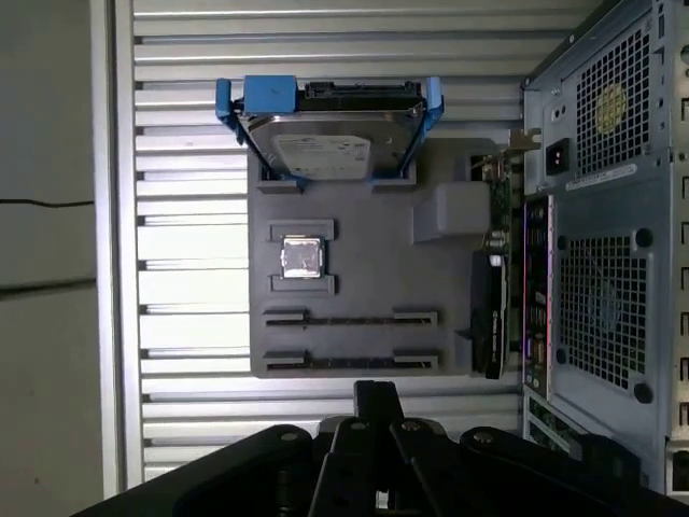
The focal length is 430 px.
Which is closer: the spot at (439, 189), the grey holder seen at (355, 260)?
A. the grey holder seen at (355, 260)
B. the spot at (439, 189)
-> B
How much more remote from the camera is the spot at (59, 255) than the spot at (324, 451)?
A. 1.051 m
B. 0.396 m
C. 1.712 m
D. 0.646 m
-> A
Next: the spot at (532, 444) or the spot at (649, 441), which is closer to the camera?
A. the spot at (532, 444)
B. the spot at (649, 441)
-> A
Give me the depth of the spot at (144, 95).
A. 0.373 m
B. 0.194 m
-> A
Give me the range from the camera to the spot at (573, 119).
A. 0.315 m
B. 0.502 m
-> A
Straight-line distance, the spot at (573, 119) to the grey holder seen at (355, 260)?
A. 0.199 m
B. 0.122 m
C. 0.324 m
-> A
